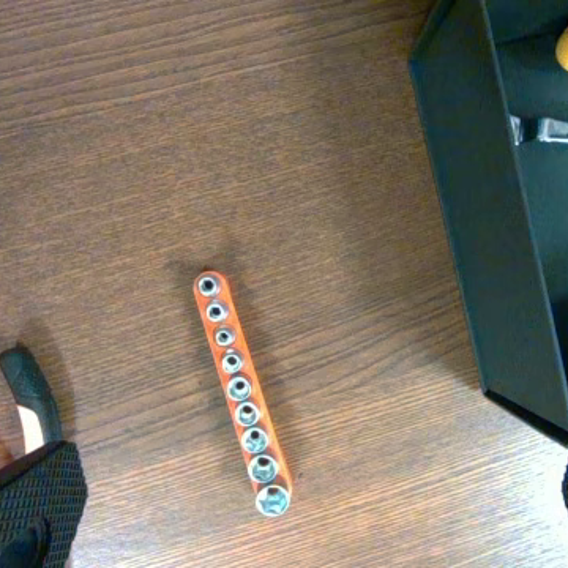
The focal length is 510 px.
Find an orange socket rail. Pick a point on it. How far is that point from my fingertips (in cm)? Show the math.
Where the fingertips would meet: pixel (323, 466), depth ≈ 9.5 cm
Orange socket rail: pixel (269, 472), depth ≈ 24.1 cm
Ahead = object depth − fingertip depth = 24.1 − 9.5 = 14.6 cm
Right of the fingertips ≈ -2.7 cm
Down from the fingertips ≈ 5.5 cm
Straight-line distance = √(ahead² + right² + down²) = √(14.6² + (-2.7)² + 5.5²) = 15.8 cm
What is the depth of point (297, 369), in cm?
26.3
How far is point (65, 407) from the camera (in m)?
0.25
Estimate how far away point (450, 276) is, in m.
0.27
